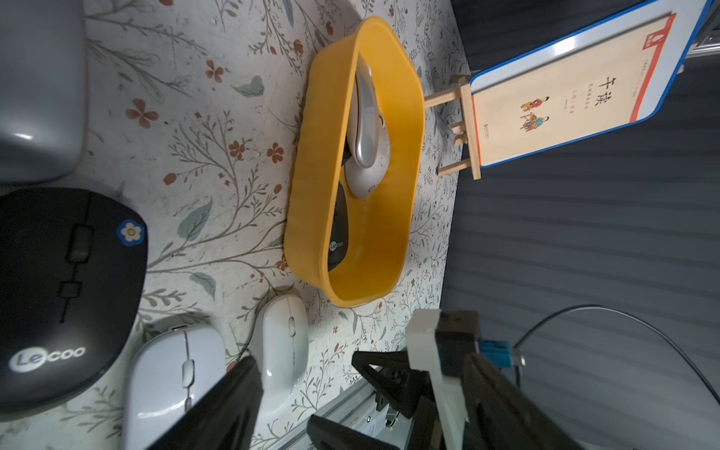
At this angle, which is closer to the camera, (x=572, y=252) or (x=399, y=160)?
(x=399, y=160)

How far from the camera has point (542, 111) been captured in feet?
1.434

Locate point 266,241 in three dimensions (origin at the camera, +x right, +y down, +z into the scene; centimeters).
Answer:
(-8.2, 1.3, 22.3)

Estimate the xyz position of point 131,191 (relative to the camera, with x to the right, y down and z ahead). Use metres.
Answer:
(-0.130, -0.018, 0.144)

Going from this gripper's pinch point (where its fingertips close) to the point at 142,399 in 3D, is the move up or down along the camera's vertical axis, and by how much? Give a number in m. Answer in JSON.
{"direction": "down", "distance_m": 0.041}

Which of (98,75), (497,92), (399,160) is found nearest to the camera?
(98,75)

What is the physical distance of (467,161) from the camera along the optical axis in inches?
21.52

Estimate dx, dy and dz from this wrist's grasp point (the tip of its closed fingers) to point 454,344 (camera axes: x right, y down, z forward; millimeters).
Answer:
(56, 15, 52)

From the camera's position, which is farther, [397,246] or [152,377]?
[397,246]

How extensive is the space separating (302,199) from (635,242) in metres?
0.779

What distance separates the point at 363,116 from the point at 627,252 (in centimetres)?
73.6

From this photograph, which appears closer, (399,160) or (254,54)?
(254,54)

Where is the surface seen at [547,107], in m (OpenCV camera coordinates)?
(0.325, -0.189, 0.432)

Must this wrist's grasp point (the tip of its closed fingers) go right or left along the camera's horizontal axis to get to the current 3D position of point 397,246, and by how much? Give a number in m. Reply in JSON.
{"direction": "right", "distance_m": 0.050}

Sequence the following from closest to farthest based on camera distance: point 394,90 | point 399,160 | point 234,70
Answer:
1. point 234,70
2. point 394,90
3. point 399,160

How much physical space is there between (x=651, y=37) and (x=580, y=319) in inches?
21.68

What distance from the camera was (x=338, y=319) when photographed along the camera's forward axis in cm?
32.7

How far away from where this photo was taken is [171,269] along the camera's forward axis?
0.165m

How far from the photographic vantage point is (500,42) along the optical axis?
659 mm

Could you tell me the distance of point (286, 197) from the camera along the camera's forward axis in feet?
0.773

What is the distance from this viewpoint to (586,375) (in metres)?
0.601

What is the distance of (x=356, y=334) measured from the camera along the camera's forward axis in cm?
36.8

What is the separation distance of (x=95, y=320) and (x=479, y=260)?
80.0cm

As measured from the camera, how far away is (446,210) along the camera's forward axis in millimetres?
688

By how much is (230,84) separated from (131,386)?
186 mm

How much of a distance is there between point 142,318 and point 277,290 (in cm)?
10.2

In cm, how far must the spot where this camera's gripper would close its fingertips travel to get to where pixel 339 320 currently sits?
24.5
